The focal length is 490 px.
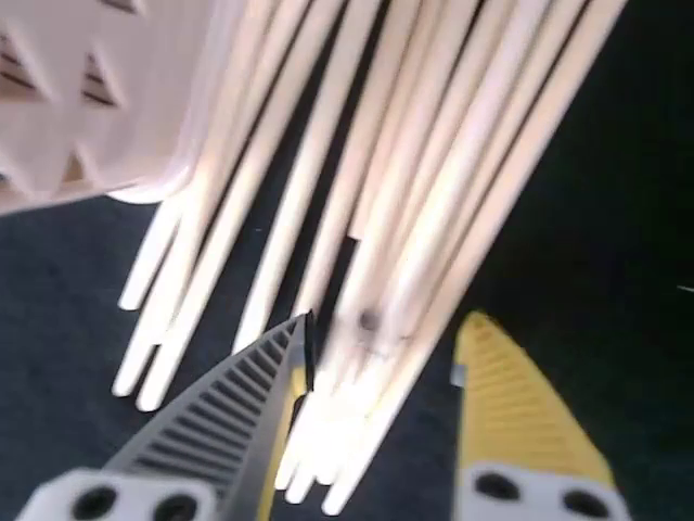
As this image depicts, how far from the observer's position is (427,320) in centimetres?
11.9

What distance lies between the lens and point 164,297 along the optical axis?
0.423 feet

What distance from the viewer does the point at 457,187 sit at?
0.355 ft

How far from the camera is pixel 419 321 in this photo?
120 mm

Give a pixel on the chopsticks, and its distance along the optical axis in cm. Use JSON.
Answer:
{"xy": [433, 164], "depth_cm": 10.9}

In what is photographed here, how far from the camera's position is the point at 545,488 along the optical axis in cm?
7.2

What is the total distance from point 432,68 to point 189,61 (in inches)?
2.09

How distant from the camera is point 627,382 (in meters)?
0.12

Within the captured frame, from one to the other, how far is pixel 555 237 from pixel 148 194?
0.10 m

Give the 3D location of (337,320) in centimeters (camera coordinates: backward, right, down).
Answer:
(-12.3, 0.1, 1.7)

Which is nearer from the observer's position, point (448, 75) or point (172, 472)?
point (172, 472)

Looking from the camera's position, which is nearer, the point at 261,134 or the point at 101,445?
the point at 261,134

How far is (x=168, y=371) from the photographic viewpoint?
0.14 meters

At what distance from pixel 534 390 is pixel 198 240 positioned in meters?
0.08

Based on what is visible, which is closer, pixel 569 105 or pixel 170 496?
pixel 170 496

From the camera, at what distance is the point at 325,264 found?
0.12 m

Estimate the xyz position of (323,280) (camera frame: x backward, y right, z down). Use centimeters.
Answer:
(-12.2, -0.3, 0.6)
